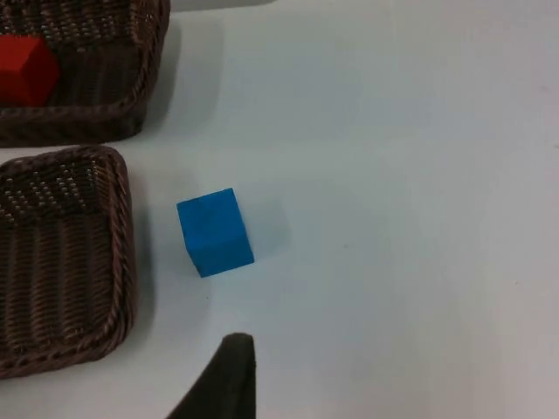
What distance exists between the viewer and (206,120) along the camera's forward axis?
22.03 inches

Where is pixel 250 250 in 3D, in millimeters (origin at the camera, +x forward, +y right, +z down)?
(443, -24, 22)

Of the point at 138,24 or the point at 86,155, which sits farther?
the point at 138,24

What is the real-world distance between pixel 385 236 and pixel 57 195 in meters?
0.295

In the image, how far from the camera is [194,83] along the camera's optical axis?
0.593m

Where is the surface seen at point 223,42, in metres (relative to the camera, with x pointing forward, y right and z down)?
(0.626, -0.065, -0.214)

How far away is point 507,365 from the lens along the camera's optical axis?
392mm

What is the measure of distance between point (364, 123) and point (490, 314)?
22.4 centimetres

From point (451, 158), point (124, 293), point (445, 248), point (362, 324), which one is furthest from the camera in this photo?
point (451, 158)

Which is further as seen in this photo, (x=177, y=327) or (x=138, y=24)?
(x=138, y=24)

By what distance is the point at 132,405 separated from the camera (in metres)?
0.406

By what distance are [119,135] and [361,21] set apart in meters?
0.306

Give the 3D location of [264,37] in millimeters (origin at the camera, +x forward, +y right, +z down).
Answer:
(623, -17, -219)

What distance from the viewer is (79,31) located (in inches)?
23.98

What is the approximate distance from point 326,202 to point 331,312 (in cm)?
10.9

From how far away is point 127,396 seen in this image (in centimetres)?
41.0

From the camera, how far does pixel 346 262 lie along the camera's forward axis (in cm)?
45.2

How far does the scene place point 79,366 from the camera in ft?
1.402

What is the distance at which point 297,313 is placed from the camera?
431mm

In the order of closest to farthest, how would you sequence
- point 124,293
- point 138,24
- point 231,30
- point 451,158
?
point 124,293 < point 451,158 < point 138,24 < point 231,30

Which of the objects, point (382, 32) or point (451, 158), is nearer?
point (451, 158)

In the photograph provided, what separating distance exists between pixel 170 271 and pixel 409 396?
220 millimetres

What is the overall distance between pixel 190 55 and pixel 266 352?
37.1 centimetres
